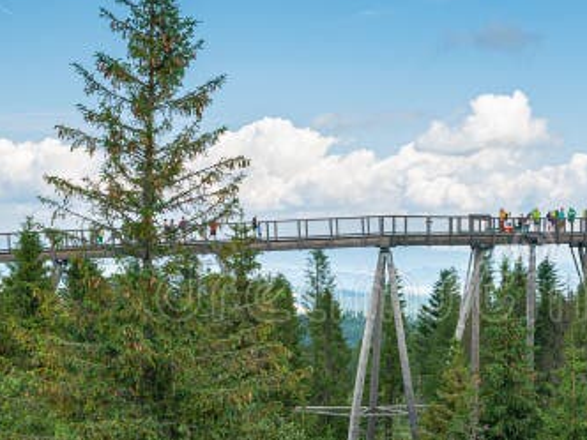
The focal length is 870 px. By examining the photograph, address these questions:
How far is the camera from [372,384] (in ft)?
91.3

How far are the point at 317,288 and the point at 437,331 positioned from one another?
11.0 metres

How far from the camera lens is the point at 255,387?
507 inches

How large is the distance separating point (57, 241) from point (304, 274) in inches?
1742

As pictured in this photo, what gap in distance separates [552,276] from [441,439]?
38570 millimetres

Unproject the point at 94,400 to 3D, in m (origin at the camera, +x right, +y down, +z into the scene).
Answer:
(-2.70, 2.50, 12.37)

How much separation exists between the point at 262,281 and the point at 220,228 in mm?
15346

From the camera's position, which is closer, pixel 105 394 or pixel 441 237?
pixel 105 394

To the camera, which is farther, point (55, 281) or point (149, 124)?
point (55, 281)

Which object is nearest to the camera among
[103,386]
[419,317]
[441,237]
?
[103,386]

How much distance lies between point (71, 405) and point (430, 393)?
39160 mm

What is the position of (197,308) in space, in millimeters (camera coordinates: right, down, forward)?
(-1369, 1299, 12916)

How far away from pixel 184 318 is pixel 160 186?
1.92m

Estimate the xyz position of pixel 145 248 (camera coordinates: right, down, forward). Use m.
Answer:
(-2.07, 0.42, 12.86)

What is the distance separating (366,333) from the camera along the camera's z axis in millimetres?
26002

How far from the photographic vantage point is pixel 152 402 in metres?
12.7

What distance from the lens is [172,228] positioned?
42.4 ft

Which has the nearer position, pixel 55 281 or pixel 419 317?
pixel 55 281

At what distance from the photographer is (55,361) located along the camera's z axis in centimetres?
1281

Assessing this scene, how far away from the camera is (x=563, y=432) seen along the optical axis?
1737 cm

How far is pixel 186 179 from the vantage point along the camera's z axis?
13.0 m

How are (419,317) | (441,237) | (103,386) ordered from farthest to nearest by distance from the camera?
(419,317) → (441,237) → (103,386)

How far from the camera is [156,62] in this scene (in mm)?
12960
